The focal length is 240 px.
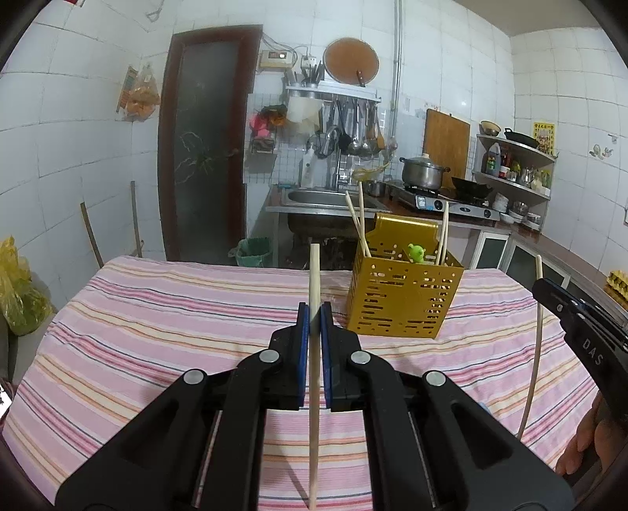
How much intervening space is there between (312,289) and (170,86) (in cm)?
180.9

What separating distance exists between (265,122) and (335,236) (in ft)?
2.71

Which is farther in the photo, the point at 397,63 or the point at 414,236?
the point at 397,63

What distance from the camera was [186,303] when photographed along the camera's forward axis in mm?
355

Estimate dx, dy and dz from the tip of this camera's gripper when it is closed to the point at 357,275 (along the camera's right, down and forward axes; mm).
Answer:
(59, -1, 191)

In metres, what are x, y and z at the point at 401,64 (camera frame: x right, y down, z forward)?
(0.615, -1.304, 1.253)

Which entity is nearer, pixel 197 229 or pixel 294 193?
pixel 294 193

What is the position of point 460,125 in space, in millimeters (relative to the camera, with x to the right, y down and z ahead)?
(1144, -971, 1454)

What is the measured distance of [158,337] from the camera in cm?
27.5

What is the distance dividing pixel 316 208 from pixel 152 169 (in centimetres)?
125.7

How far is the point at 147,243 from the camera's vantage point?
1566mm

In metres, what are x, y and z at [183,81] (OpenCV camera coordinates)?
(-0.876, -1.133, 1.159)

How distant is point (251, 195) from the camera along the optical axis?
153.4cm

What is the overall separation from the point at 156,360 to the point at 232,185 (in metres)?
1.42

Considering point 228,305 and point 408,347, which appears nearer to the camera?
point 408,347

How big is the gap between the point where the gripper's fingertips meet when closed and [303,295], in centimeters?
29.2

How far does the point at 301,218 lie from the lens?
1.12 metres

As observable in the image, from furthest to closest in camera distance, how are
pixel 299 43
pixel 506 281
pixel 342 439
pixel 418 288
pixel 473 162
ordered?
pixel 473 162 → pixel 299 43 → pixel 506 281 → pixel 418 288 → pixel 342 439

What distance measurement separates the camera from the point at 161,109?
47.24 inches

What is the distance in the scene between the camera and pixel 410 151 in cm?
152.6

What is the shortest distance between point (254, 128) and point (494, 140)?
1818 mm

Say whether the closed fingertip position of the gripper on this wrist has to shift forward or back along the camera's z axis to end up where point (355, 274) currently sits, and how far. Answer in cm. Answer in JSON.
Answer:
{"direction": "forward", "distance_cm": 21.1}

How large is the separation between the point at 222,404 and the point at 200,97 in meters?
1.73

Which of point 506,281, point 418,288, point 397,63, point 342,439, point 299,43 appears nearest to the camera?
point 342,439

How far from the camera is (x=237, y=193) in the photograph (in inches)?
59.92

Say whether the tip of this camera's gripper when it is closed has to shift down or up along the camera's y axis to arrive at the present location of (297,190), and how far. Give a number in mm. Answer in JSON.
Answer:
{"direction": "up", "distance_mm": 369}

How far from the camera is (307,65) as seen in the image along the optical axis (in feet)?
3.91
